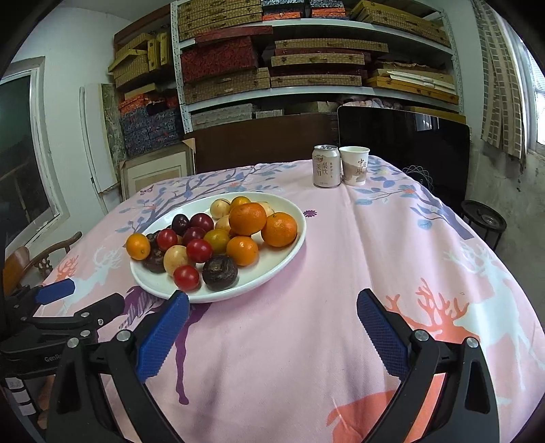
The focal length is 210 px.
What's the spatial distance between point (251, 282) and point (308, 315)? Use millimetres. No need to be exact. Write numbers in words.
Sixty-four millimetres.
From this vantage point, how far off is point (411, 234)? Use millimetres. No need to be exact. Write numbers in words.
Two hundred fifty-seven millimetres.
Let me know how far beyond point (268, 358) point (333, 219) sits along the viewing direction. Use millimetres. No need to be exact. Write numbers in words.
One hundred seventy-eight millimetres.
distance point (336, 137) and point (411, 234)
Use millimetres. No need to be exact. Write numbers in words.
One thousand two millimetres.
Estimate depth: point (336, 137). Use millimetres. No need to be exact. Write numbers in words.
One thousand eighty millimetres.
